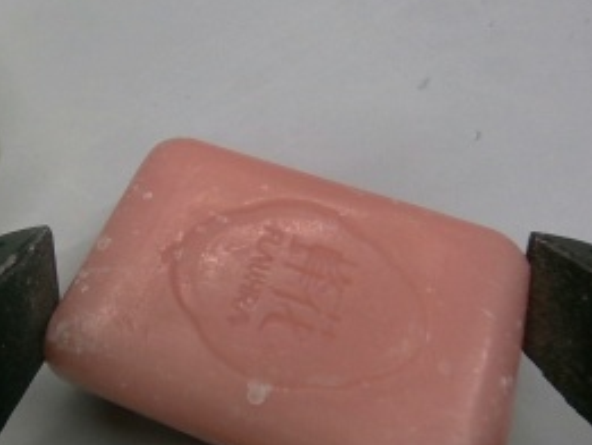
Compute the depth of the bar seen at (298, 312) in camera coordinates. Roughly is fine. Tell me briefly.
Measured from the camera, the bar seen at (298, 312) is 8 centimeters away.
Compute the depth of pixel (107, 62) in camera coordinates. Roughly is fine. Tell me briefly.
Measured from the camera, pixel (107, 62) is 14 centimeters away.
Compute the depth of pixel (339, 275) in camera coordinates. Roughly is fine. Tell me briefly.
Measured from the camera, pixel (339, 275) is 9 centimeters away.
